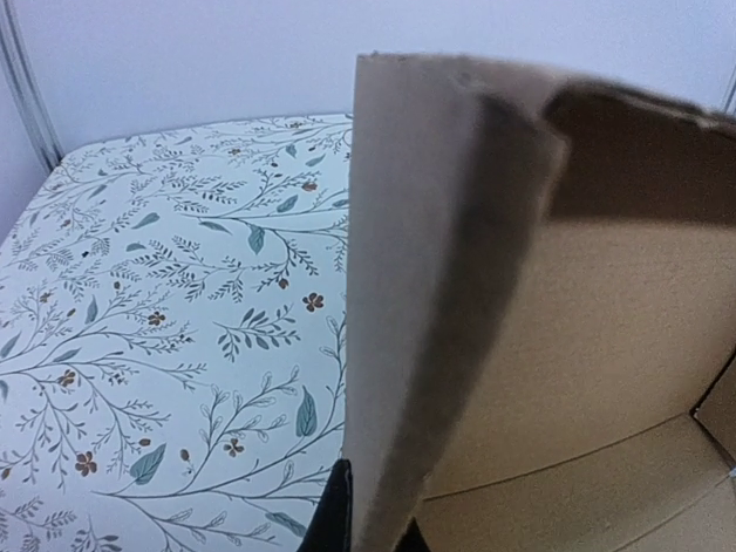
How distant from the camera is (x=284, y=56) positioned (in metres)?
0.454

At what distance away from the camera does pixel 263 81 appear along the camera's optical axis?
1.566 ft

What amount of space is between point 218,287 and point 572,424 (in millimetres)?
270

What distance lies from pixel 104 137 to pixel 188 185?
0.808 ft

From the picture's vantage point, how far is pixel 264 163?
0.433 metres

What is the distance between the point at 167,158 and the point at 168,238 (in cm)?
16.3

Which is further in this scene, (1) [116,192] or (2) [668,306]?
(1) [116,192]

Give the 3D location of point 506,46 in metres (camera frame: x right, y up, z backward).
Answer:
(0.190, 0.312, -0.461)

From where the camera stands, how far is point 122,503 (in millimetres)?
189

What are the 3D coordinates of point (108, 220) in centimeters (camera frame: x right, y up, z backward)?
(-28.0, 5.9, -36.6)

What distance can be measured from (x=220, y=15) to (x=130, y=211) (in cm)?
26.5

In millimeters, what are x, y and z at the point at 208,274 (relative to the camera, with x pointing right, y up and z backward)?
(-135, 1, -319)

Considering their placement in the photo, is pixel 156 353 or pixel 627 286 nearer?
pixel 627 286

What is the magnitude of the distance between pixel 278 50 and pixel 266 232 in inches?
10.48

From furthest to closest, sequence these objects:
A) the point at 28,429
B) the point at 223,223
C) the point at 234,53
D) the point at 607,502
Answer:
1. the point at 234,53
2. the point at 223,223
3. the point at 28,429
4. the point at 607,502

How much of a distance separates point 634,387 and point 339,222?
10.86 inches

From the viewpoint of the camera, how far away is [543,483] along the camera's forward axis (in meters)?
0.173

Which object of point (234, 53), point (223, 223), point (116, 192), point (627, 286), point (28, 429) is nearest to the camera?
point (627, 286)

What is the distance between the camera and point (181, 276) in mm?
317

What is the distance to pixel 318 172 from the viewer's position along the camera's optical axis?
41.9 centimetres

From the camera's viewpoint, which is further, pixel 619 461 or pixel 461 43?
pixel 461 43

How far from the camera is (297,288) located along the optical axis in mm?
310

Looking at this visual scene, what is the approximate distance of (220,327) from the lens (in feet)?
0.931
